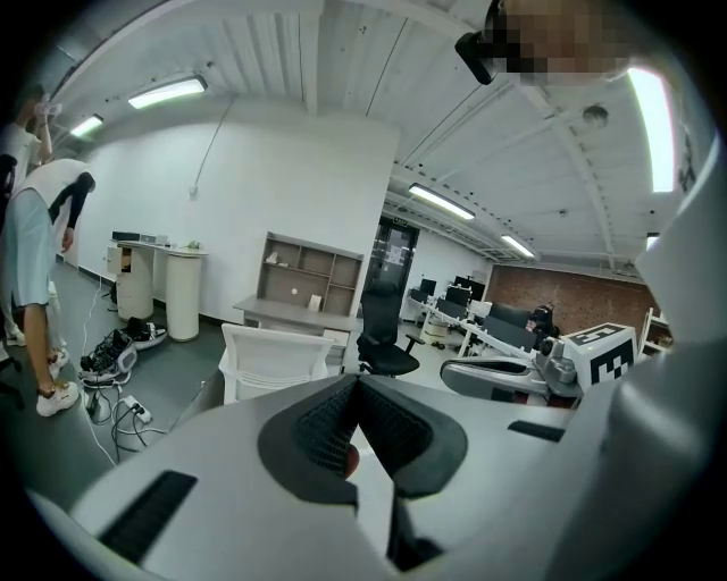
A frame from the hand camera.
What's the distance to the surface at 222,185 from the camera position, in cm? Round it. 125 cm
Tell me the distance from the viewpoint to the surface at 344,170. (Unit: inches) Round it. 58 in
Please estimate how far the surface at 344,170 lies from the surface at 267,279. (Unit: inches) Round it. 51 in
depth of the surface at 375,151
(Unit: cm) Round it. 150 cm
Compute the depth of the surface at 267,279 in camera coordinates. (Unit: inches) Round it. 59 in
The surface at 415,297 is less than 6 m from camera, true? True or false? true
